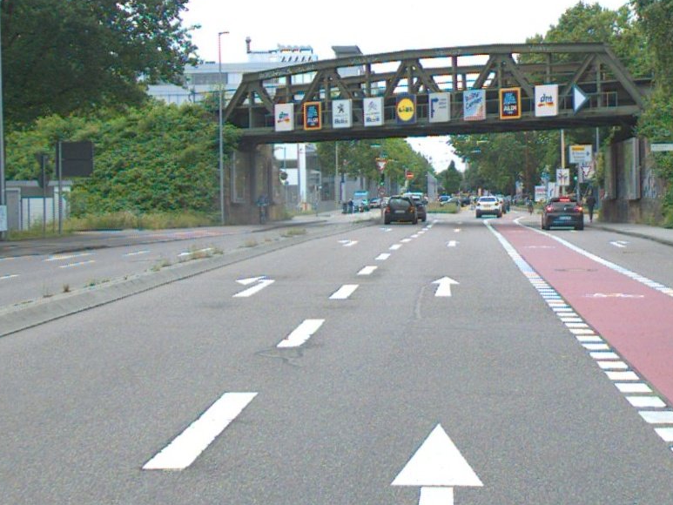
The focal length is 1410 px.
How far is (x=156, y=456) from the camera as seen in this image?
846 centimetres

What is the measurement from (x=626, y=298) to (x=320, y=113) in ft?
197

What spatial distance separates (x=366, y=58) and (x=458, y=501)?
233 ft

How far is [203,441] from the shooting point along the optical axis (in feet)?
29.0

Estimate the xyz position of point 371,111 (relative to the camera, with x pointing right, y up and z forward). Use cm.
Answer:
(190, 729, 7631)

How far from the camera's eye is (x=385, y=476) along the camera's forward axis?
302 inches

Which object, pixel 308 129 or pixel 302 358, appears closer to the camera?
pixel 302 358

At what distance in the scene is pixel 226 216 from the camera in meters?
79.0

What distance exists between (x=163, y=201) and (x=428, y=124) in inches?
585

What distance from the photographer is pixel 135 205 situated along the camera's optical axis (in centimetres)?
7710

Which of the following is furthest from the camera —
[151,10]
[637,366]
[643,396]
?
[151,10]

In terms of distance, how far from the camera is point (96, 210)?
77.3 meters

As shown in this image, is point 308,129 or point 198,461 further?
point 308,129

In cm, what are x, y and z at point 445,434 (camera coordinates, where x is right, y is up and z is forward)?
(69, -110, 894)

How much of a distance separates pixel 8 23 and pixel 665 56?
2807 cm

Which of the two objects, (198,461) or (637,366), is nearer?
(198,461)

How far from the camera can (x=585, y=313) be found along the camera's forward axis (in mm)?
17652

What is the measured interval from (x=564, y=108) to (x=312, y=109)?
16.2 m

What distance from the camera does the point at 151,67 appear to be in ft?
181

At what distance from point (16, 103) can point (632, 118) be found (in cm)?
3120

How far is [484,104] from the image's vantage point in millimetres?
71775

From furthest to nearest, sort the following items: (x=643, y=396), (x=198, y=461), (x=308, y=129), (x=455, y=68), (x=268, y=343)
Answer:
(x=308, y=129) → (x=455, y=68) → (x=268, y=343) → (x=643, y=396) → (x=198, y=461)

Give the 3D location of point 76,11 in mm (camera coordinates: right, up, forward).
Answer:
(-9594, 8519, 52926)
